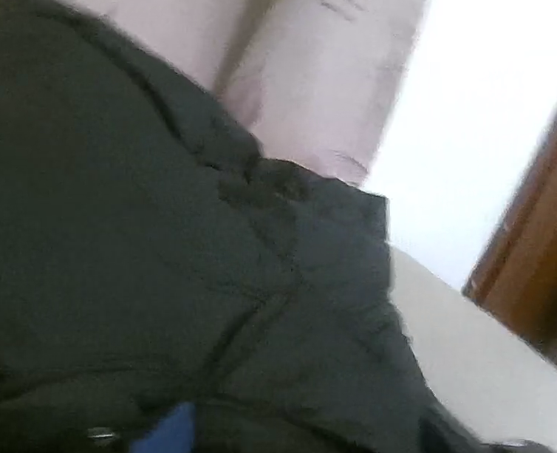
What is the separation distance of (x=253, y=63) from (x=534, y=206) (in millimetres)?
729

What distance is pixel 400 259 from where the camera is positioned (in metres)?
0.796

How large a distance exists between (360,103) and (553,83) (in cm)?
51.6

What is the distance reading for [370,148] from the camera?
725mm

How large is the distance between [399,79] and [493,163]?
0.339 m

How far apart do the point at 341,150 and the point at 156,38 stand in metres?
0.275

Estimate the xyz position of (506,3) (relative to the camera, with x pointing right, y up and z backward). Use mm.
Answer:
(363, 373, -794)

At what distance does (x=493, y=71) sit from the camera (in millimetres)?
841

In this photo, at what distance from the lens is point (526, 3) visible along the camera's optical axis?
0.817 metres

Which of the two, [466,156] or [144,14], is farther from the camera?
[466,156]

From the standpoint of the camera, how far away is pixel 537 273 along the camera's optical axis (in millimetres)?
1162

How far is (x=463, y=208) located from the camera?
3.085ft

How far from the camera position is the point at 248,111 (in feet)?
1.939

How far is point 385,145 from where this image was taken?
0.782 meters

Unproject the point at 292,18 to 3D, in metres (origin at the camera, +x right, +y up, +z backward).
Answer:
(0.013, 0.218, -0.549)

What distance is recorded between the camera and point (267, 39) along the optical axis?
0.561 metres

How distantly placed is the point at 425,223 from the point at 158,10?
0.567 m

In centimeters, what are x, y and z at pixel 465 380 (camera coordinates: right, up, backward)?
(18.6, -15.1, -51.1)

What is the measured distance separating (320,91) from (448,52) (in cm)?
28.4
